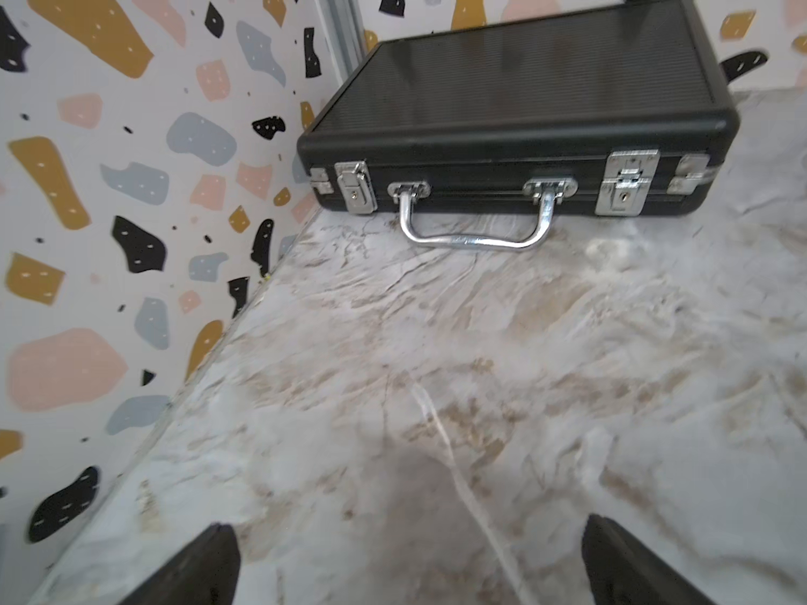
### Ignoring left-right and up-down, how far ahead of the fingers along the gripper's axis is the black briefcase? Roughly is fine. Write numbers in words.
Two hundred twenty millimetres

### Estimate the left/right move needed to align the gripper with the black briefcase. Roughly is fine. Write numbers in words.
Seventy-one millimetres to the right

